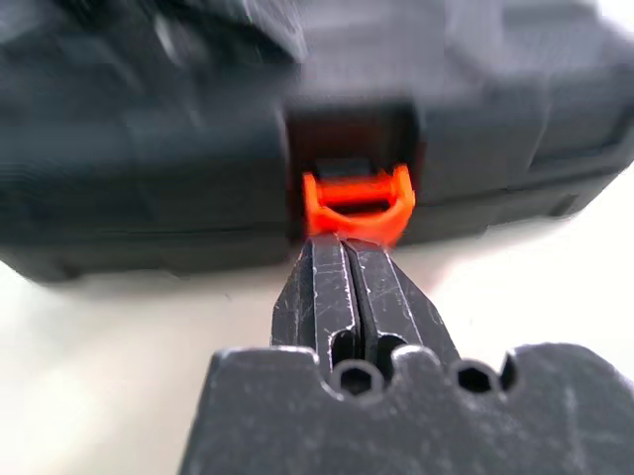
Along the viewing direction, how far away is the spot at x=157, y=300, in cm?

About 13.3 cm

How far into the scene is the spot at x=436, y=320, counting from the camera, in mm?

About 64 mm

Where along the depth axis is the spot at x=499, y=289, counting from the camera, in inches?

About 5.4 in

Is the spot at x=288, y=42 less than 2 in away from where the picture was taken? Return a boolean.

False

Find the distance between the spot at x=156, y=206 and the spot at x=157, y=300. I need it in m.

About 0.040 m

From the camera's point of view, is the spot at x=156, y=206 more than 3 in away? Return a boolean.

True

